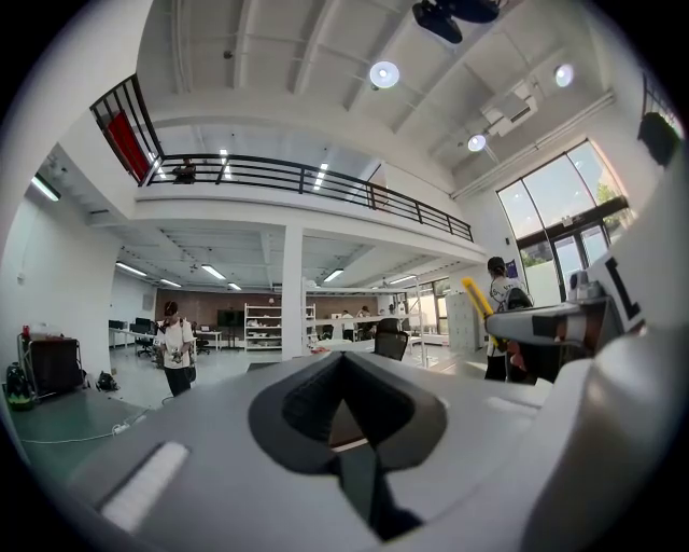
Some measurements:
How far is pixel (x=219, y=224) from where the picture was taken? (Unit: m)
1.66 metres

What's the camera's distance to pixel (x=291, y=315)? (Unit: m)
1.68 metres

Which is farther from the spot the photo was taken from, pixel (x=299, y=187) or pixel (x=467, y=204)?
Pixel (x=467, y=204)

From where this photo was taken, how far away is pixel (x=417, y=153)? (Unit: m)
3.96 metres

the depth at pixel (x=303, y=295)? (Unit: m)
1.85 metres

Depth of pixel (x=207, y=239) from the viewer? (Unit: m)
2.44 metres

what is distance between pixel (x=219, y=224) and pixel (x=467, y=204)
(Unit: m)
6.65 metres

